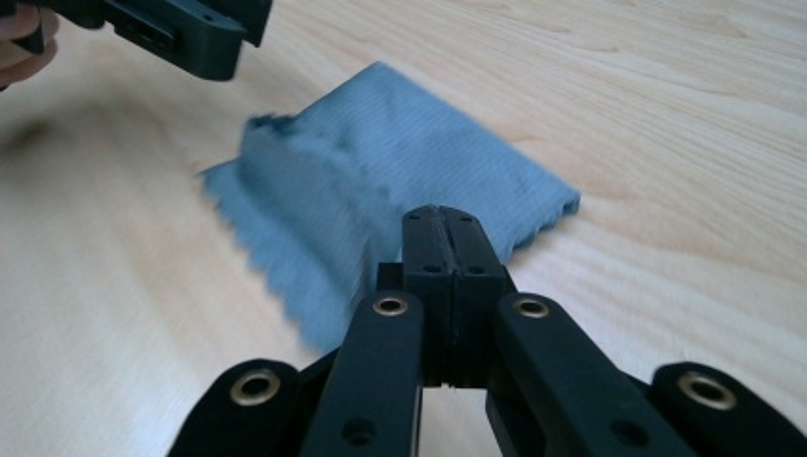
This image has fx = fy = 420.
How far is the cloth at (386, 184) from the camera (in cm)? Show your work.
Actual size: about 11.7 cm
Edges: (250, 254), (490, 132)
Apparent size = sqrt((490 - 250)^2 + (254 - 132)^2) = 269 px
Distance from the camera = focal length * actual size / apparent size = 420 * 11.7 / 269 = 18.3 cm
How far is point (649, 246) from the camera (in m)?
0.157
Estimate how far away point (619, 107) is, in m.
0.210
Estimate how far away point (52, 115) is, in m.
0.236
